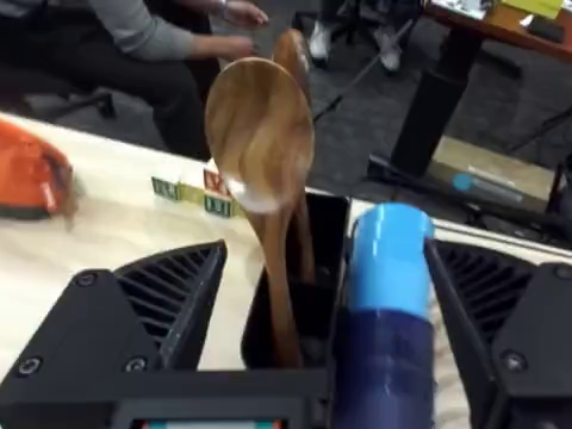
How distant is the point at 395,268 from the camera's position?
34.9 cm

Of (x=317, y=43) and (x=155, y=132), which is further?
(x=317, y=43)

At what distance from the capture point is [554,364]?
0.113 metres

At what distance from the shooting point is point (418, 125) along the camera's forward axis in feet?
4.975

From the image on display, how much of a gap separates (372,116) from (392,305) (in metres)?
1.872

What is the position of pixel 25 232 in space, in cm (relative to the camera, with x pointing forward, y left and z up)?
(44.4, 25.1, -1.8)

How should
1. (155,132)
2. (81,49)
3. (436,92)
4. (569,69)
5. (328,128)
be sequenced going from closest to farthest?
(81,49), (436,92), (155,132), (328,128), (569,69)

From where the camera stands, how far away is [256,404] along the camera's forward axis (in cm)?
10.6

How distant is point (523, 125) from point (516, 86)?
0.406 meters

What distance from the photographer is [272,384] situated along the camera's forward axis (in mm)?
110

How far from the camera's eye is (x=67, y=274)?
16.52 inches

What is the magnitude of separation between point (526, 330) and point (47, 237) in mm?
439

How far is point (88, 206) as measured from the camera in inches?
18.57

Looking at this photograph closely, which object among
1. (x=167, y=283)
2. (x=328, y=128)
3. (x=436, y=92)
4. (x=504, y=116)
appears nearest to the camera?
(x=167, y=283)

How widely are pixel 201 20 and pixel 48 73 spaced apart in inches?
19.72

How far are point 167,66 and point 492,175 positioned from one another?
4.165 ft

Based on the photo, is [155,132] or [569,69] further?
[569,69]

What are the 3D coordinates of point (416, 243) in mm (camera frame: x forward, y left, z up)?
(373, -114, -25)

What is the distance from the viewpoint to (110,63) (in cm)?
117.5

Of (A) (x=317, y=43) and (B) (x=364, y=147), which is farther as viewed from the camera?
(A) (x=317, y=43)

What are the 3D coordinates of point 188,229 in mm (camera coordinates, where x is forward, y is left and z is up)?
(467, 101, -15)

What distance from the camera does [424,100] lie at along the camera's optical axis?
143.9cm

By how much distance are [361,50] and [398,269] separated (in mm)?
2336
